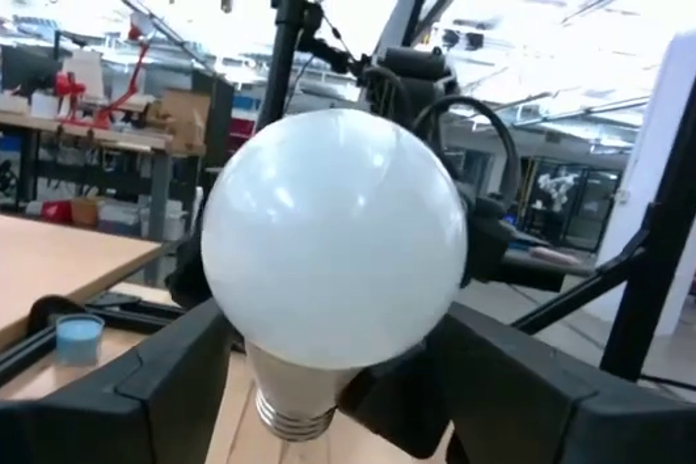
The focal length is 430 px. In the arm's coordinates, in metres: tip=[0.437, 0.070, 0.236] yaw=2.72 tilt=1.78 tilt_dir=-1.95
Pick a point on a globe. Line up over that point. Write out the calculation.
Globe: pixel (334, 236)
Spot straight below the gripper: below the image
Gap right in the image ≈ -0.006 m
Gap up in the image ≈ -0.029 m, ignoring height (the point only appears above the landing spot because of the viewpoint)
Image right, in the arm's axes = (cos(yaw), sin(yaw)) = (cos(2.72), sin(2.72)) = (-0.912, 0.409)
Image up, in the arm's axes = (-sin(yaw), cos(yaw)) = (-0.409, -0.912)
Move = gap right × image right + gap up × image up = -0.006 × (-0.912, 0.409) + (-0.029) × (-0.409, -0.912) = (0.017, 0.024) m
New position = tip + move = (0.437, 0.070) + (0.017, 0.024) = (0.454, 0.094) m
Distance to move = √(0.017² + 0.024²) = 0.029 m
Lined up to begin with (within 0.02 m)? 0.029 ≥ 0.02, so no
